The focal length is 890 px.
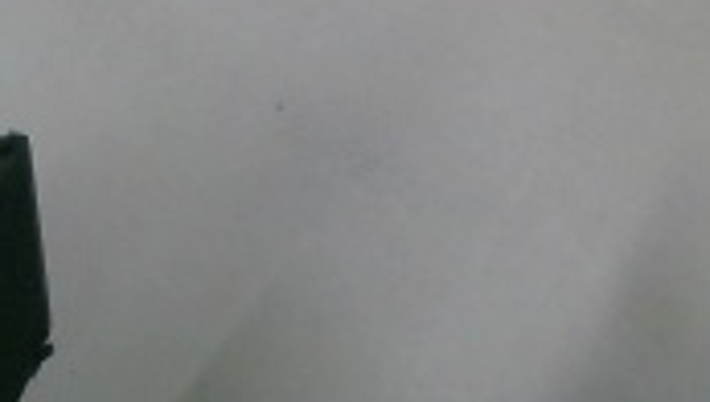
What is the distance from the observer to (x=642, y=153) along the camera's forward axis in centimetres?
15.2

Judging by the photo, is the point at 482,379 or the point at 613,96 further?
the point at 613,96

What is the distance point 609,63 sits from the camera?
16.2cm

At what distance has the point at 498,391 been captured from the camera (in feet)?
0.426

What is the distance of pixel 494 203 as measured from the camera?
14.5cm

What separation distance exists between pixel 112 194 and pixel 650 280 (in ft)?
0.279

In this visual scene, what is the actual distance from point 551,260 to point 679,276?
0.81 inches

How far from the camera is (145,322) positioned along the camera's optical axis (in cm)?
13.1

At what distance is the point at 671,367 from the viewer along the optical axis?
0.133m

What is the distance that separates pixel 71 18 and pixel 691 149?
111 mm

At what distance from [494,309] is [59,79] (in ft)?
0.266

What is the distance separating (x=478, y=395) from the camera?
0.424 feet

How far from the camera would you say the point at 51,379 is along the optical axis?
0.126m

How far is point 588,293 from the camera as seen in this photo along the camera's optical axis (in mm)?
138

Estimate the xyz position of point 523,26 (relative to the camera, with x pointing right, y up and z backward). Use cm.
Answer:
(3.2, 3.3, -16.5)

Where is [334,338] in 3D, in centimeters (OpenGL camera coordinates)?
(-0.3, -2.0, -13.2)

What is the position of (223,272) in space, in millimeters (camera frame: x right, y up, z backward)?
(-19, -10, -136)

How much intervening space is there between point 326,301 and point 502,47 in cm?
6.0

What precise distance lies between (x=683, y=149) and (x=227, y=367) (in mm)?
85

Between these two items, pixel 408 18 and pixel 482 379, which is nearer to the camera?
pixel 482 379
